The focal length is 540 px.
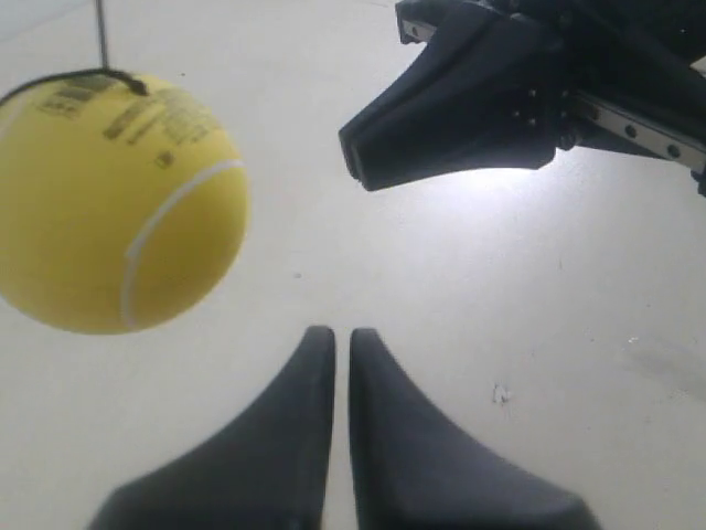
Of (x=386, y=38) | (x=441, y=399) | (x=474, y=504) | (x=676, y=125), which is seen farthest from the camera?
(x=386, y=38)

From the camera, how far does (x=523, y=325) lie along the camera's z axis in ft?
0.96

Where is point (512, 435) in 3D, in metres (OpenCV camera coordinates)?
(0.072, 0.087, 0.245)

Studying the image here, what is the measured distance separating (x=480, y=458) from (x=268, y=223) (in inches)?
11.22

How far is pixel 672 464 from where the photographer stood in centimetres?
24.1

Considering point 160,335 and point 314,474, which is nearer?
point 314,474

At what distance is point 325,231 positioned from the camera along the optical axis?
13.26 inches

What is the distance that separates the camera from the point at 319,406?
0.08 m

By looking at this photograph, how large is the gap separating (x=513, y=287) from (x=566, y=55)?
17.5cm

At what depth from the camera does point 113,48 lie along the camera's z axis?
0.50 meters

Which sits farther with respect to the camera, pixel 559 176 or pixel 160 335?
pixel 559 176

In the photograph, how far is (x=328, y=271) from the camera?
0.31 meters

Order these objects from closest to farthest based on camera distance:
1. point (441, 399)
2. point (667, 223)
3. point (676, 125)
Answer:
point (676, 125) < point (441, 399) < point (667, 223)

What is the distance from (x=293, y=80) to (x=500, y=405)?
1.109ft

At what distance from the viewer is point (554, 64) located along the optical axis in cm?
15.9

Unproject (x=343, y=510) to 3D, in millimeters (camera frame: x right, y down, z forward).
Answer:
(-3, 107, 216)

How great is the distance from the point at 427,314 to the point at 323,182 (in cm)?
12.8

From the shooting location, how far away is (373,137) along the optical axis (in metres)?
0.16

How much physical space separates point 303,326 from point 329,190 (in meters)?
0.12

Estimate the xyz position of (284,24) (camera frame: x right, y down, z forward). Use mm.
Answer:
(-70, -226, 573)

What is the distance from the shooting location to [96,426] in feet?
0.77

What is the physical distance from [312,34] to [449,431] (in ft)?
1.79

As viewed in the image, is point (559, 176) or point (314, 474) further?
point (559, 176)
